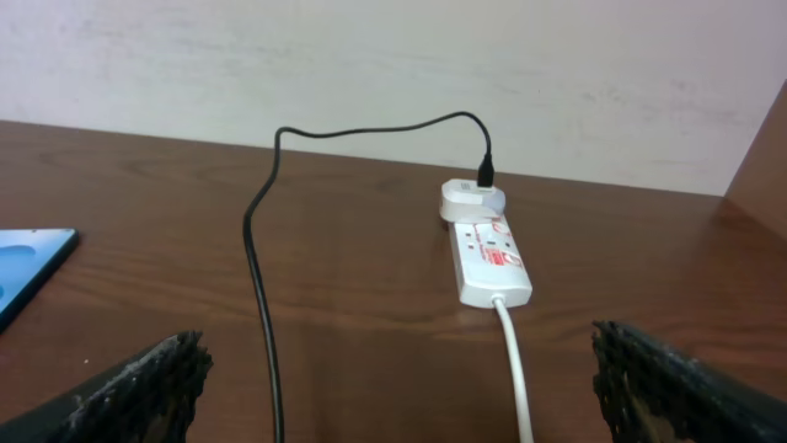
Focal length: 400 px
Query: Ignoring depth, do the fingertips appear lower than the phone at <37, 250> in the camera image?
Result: yes
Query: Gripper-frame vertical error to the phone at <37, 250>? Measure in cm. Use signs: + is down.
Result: 9.7
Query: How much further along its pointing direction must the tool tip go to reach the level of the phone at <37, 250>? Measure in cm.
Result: 22.9
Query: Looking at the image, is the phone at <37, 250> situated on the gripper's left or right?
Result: left
